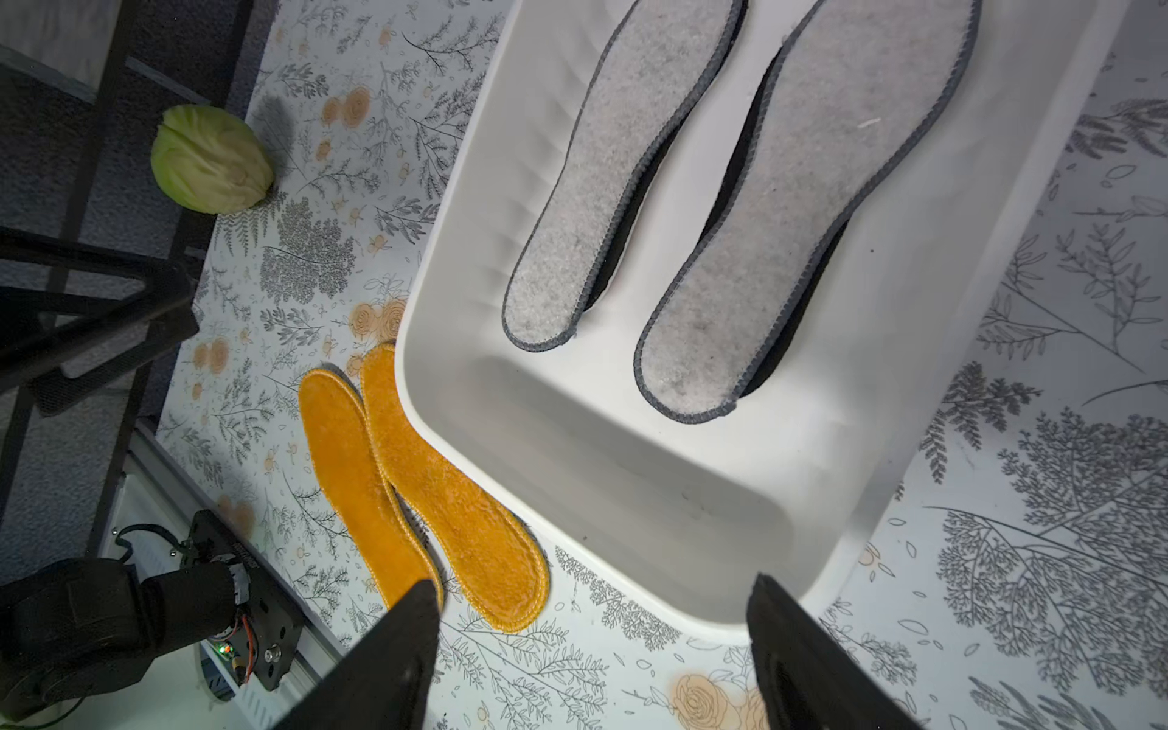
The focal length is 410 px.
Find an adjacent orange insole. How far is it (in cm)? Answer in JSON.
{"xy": [493, 551], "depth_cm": 27.9}
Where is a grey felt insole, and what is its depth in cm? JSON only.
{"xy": [667, 49], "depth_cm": 24.7}
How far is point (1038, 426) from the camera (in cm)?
17.6
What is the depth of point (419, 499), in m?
0.308
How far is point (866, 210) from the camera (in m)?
0.211
